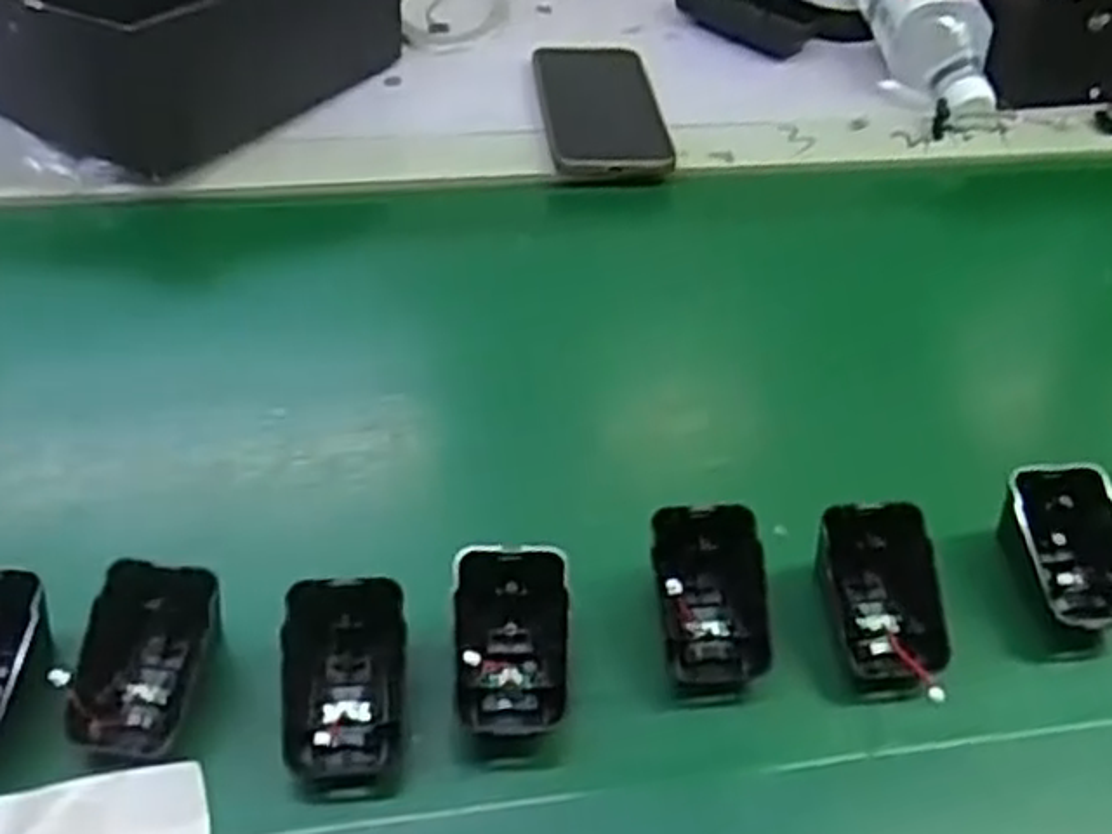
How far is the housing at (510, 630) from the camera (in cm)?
43.2
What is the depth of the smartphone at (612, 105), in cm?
73.8
